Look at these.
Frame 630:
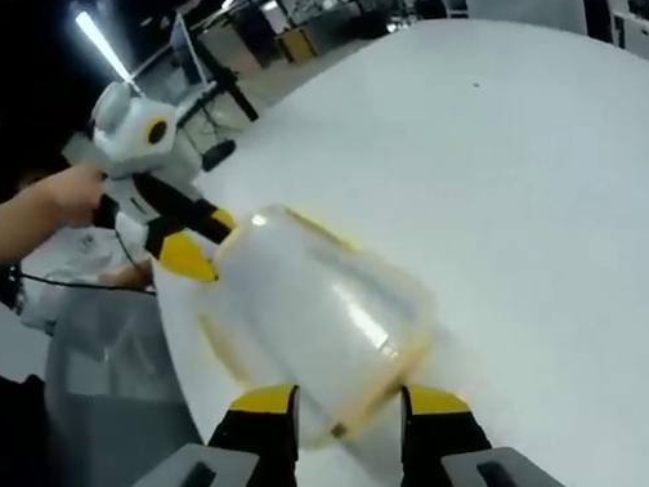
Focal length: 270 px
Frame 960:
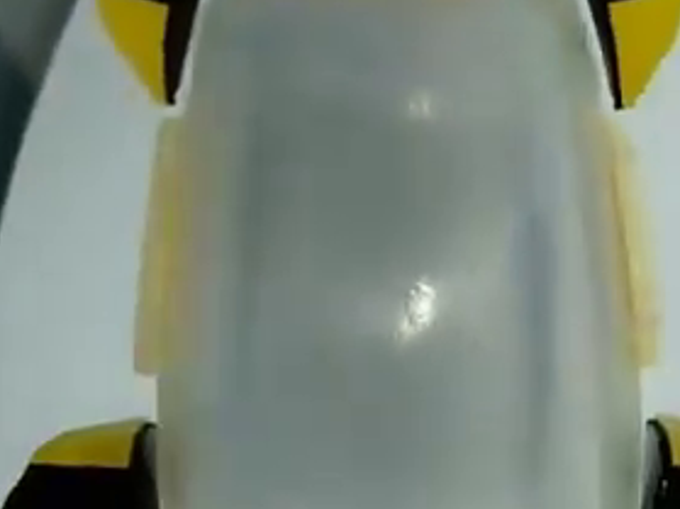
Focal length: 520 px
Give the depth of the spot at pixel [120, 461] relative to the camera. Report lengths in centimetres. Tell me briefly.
That's 8.8 cm.
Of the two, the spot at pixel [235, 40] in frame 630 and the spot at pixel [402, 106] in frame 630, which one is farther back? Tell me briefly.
The spot at pixel [235, 40] in frame 630 sits farther back.
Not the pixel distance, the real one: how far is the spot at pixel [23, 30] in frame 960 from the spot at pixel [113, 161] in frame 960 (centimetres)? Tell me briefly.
Around 12.6 cm.
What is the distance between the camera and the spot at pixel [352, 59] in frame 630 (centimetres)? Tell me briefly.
Somewhere near 67.6 cm.
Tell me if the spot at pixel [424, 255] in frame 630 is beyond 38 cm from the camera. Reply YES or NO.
NO
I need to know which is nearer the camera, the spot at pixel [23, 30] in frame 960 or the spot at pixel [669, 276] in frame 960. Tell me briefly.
The spot at pixel [669, 276] in frame 960 sits closer.
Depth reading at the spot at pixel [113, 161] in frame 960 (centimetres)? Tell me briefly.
Somewhere near 20.3 cm.
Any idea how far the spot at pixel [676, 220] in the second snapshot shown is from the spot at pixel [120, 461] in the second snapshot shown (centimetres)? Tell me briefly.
It's about 20.4 cm.
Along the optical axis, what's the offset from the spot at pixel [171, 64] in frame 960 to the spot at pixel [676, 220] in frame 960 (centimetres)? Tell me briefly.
That's about 4.9 cm.
